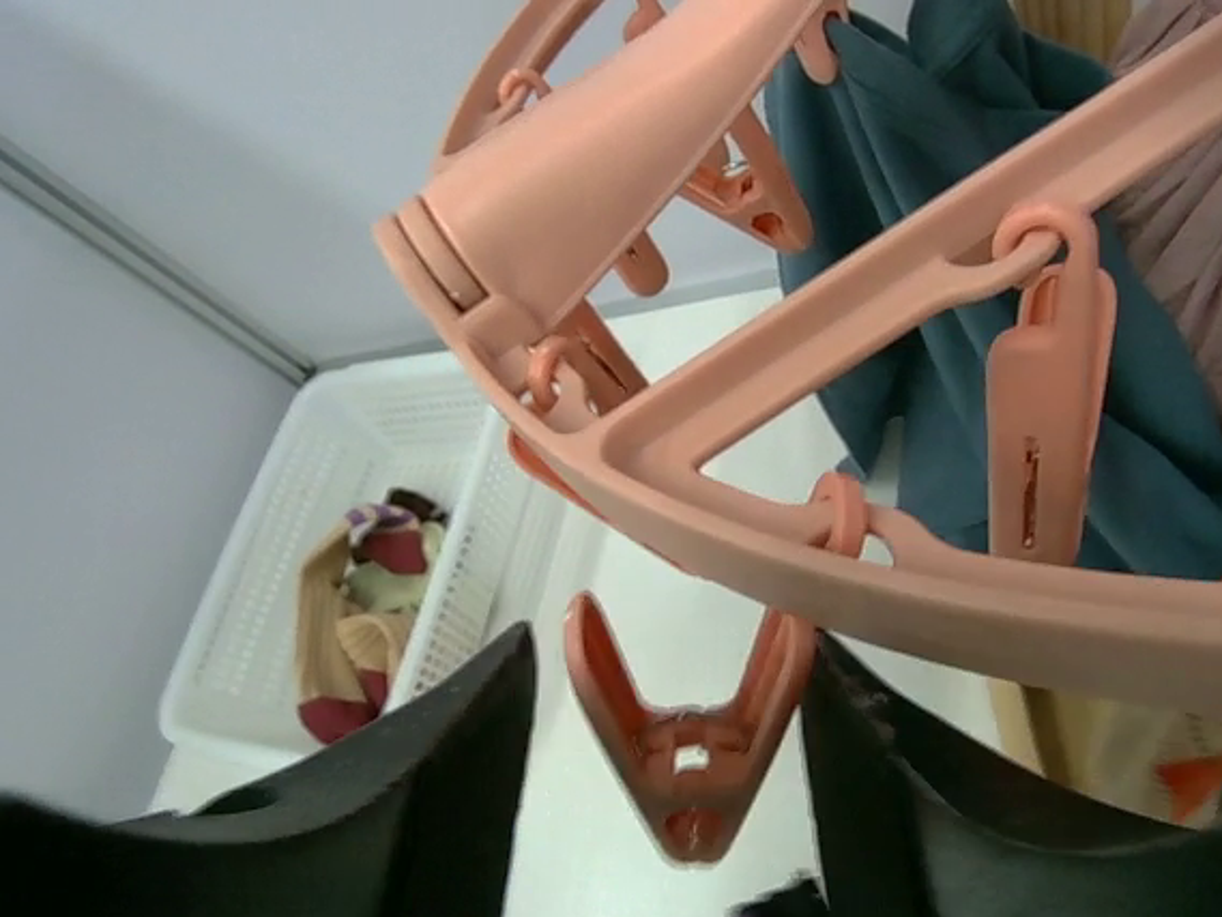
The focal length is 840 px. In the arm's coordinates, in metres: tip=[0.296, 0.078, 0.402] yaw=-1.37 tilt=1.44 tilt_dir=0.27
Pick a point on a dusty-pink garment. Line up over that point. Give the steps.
Dusty-pink garment: pixel (1210, 226)
Where the gripper would land: (998, 901)
Error right in the image ≈ 0.153 m
Error up in the image ≈ 0.212 m
Image right, in the arm's axes = (cos(yaw), sin(yaw)) = (cos(-1.37), sin(-1.37)) = (0.199, -0.980)
Image up, in the arm's axes = (-sin(yaw), cos(yaw)) = (0.980, 0.199)
Move = error right × image right + error up × image up = 0.153 × (0.199, -0.980) + 0.212 × (0.980, 0.199) = (0.238, -0.108) m
Target = tip + move = (0.296, 0.078) + (0.238, -0.108) = (0.534, -0.030) m
Length of the move = √(0.238² + (-0.108)²) = 0.261 m
Lined up before moving (within 0.02 m)? 0.261 ≥ 0.02, so no
